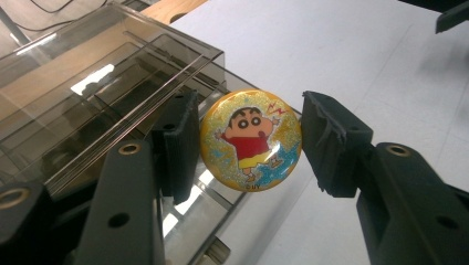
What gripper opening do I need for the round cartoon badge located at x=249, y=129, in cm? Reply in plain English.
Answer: Width-wise, the round cartoon badge located at x=249, y=129 comes in at 3.9 centimetres.
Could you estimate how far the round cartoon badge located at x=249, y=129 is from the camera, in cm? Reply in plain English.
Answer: Measured from the camera, the round cartoon badge located at x=249, y=129 is 9.3 centimetres away.
